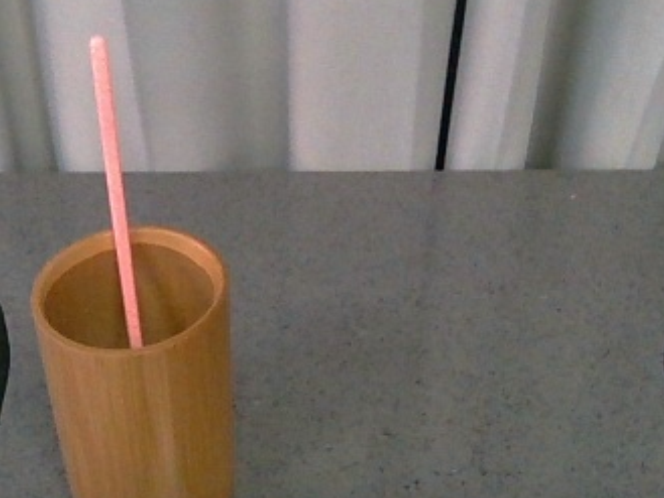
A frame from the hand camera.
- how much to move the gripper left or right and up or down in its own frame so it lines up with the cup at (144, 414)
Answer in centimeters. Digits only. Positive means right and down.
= -5.2, 18.0
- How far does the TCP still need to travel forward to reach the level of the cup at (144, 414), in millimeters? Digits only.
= 145
